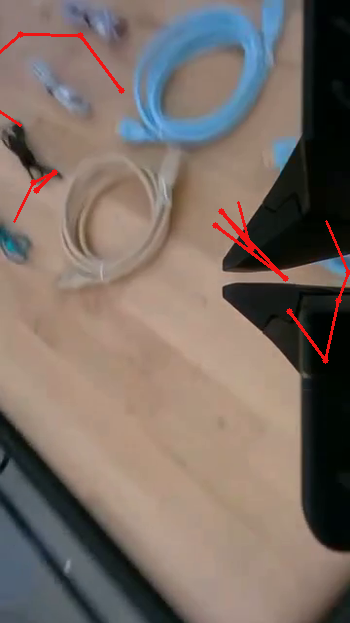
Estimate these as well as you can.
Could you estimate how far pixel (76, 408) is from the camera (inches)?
13.6 inches
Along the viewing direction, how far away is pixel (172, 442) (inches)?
12.0 inches
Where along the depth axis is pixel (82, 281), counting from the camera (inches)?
14.0 inches
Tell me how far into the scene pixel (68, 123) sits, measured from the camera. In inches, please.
15.0 inches
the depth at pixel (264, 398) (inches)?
10.9 inches
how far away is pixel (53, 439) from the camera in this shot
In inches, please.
14.0 inches
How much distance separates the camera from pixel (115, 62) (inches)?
14.2 inches
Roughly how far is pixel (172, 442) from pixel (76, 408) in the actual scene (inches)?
4.5 inches
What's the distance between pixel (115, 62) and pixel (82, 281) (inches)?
10.1 inches
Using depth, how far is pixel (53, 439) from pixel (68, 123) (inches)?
14.8 inches
